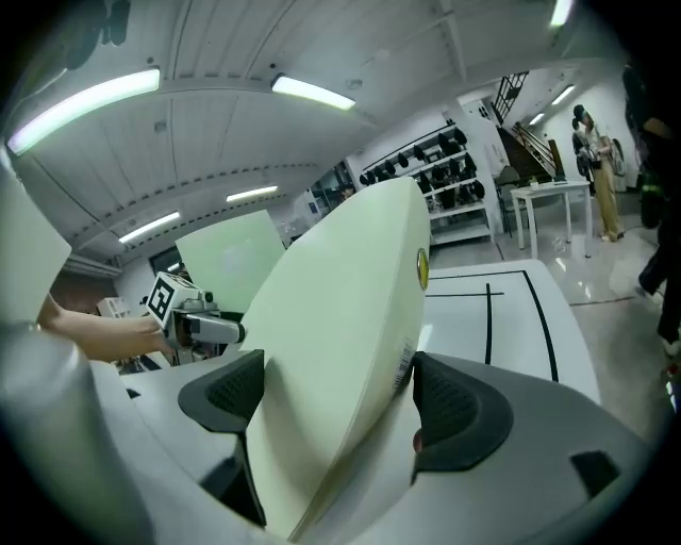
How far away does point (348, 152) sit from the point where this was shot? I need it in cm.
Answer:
341.8 cm.
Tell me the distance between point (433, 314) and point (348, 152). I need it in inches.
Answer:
173.3 in.
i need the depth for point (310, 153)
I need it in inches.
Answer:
126.3 in.
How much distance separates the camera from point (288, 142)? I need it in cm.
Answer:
245.7 cm.
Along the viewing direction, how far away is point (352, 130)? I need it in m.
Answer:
2.793 m.
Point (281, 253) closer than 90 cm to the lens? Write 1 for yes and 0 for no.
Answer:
1
